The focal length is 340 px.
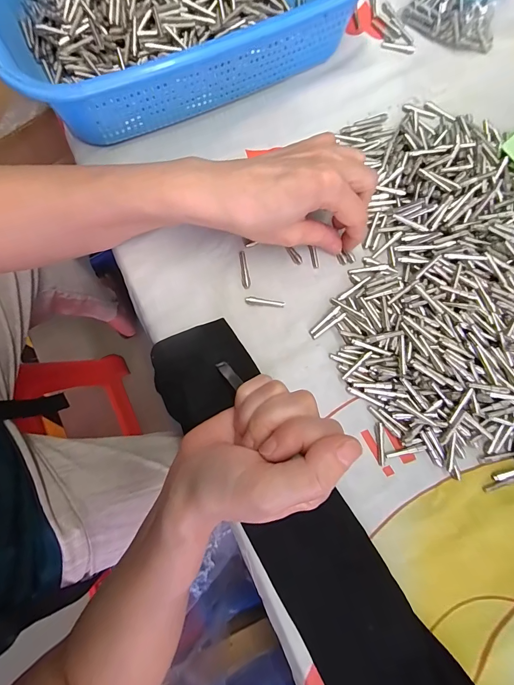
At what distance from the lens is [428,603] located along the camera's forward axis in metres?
0.23

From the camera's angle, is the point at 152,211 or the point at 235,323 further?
the point at 235,323

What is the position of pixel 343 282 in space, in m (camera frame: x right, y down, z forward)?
(0.067, -0.048, 0.265)

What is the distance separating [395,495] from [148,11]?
0.42m

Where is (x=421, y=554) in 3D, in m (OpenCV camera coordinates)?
(0.110, 0.141, 0.239)

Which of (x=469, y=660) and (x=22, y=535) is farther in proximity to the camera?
(x=22, y=535)

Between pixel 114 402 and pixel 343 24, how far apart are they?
754 millimetres

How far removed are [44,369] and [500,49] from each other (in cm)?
78.1

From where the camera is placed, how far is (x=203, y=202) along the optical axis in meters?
0.21

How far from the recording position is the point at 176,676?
0.64 meters

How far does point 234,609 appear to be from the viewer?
777 millimetres

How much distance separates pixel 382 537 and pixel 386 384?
0.10 metres

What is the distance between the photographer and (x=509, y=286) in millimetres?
258

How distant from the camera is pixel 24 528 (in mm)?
364

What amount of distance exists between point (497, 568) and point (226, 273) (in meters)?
0.28

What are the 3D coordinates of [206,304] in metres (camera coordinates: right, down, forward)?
(-0.038, -0.030, 0.256)

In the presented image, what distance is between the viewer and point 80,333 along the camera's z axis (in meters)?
1.10

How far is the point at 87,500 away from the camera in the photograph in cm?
42.9

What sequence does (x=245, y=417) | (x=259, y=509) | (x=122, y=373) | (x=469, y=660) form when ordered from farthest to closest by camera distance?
1. (x=122, y=373)
2. (x=469, y=660)
3. (x=245, y=417)
4. (x=259, y=509)

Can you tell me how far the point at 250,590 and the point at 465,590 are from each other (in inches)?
28.20

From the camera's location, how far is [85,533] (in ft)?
1.36

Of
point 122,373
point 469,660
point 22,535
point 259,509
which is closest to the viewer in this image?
point 259,509

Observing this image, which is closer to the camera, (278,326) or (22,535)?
(278,326)
